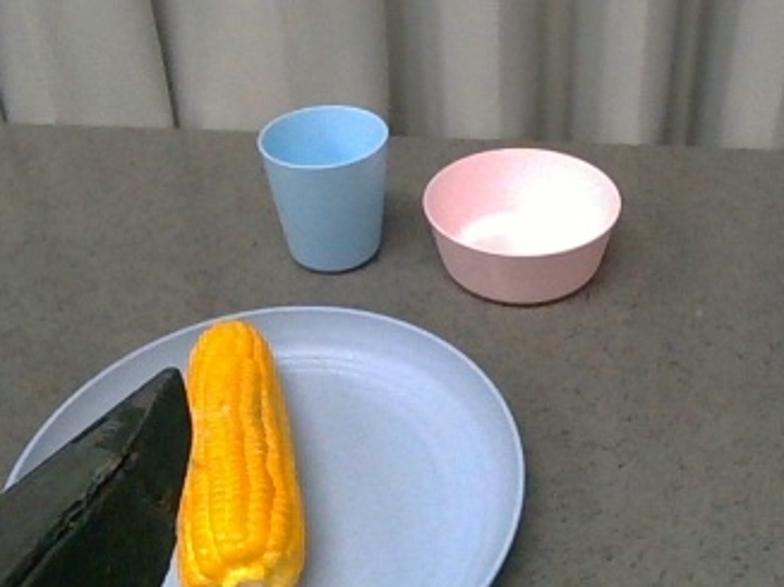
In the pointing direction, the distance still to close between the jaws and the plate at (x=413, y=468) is 24 cm.
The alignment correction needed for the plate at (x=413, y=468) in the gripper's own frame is 4 cm to the left and 27 cm down.
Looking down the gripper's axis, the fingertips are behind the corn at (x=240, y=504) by 18 cm.
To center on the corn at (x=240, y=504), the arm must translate left.
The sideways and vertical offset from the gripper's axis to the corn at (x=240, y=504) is 10 cm to the left and 23 cm down.
